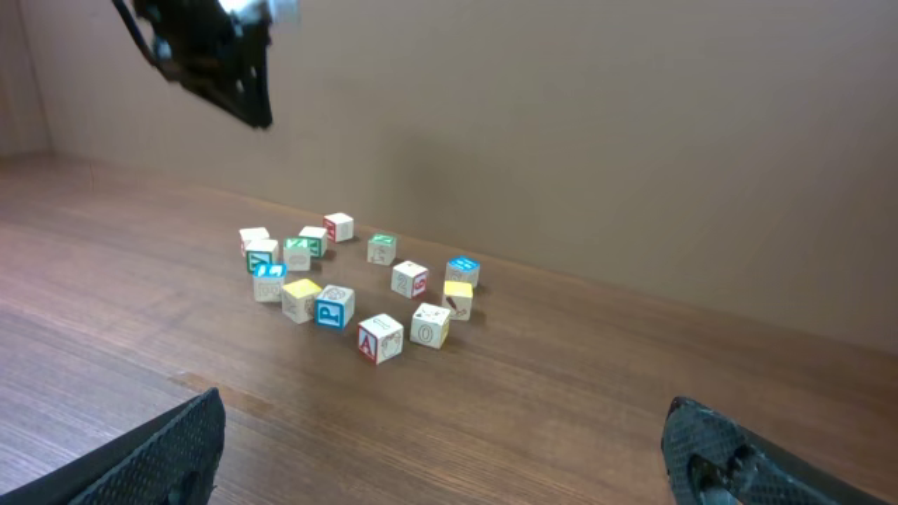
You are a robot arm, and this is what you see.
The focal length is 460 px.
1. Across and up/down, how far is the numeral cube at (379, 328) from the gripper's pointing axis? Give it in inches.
Left 2.3 inches, down 6.2 inches.
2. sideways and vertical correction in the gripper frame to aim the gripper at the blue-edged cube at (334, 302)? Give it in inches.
Left 4.2 inches, down 6.0 inches.
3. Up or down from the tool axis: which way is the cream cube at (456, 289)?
Down.
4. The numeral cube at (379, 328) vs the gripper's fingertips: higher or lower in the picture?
Higher.
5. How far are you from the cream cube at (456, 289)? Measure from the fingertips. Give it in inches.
Roughly 15.1 inches.
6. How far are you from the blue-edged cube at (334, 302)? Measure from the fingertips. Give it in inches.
Roughly 14.0 inches.
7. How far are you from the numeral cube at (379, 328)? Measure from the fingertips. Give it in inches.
Roughly 12.3 inches.
